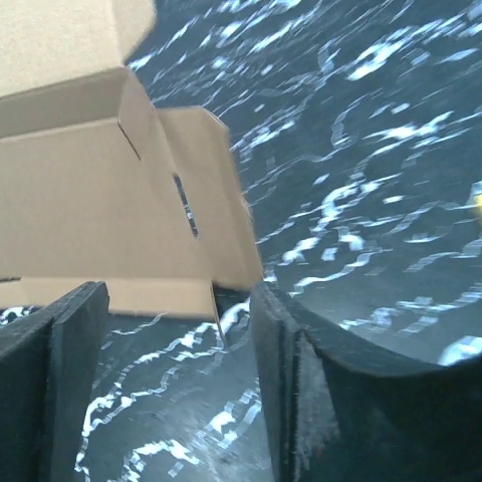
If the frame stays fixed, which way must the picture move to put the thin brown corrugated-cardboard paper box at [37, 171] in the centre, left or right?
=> right
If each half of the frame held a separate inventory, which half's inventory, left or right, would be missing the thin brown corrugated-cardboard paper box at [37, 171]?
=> right
